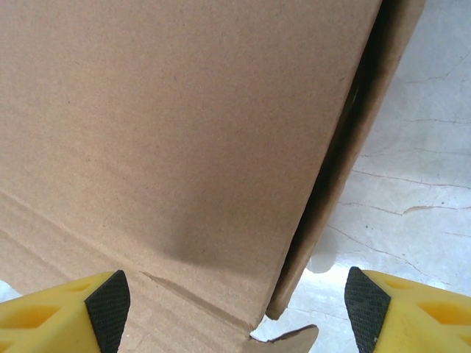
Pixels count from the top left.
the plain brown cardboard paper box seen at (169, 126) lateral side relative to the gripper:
left
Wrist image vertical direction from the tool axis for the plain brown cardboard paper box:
up
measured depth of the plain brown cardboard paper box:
0.118 m
